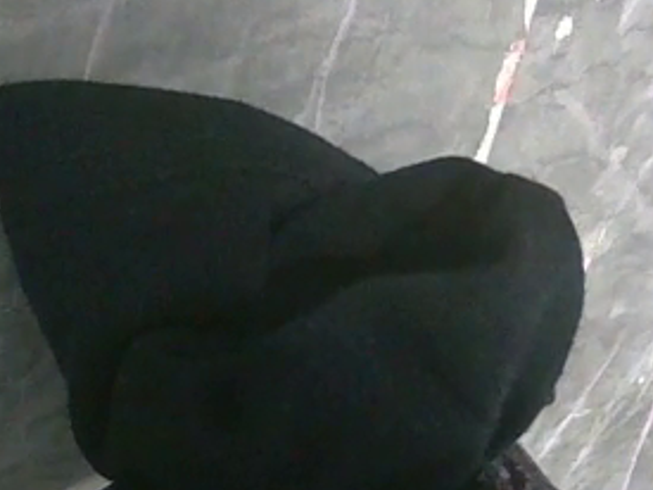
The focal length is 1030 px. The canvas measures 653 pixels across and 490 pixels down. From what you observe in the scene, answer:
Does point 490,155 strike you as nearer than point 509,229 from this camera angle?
No

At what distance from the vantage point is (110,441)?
0.12m

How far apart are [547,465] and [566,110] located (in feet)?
0.28

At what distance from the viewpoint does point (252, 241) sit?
4.59 inches

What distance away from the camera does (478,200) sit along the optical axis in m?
0.12

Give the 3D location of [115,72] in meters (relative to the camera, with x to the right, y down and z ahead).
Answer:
(-0.025, -0.020, 0.124)

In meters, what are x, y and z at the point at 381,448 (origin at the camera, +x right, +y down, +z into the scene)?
(0.006, 0.022, 0.112)

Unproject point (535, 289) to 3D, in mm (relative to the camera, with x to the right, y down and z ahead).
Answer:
(24, 5, 116)

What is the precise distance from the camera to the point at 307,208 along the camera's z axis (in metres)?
0.12

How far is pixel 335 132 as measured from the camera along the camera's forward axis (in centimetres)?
14.6

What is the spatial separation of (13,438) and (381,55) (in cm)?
7.2

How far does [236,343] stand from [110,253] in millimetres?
18

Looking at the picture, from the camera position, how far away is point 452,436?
0.370ft

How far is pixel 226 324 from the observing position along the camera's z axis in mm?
116

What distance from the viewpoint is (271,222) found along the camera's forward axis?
0.389 ft

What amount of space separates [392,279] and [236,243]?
1.8cm

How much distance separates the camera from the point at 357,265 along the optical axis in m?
0.12

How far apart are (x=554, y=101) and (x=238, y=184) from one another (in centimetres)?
6.9

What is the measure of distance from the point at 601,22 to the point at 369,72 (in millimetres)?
46

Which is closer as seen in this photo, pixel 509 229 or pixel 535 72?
pixel 509 229
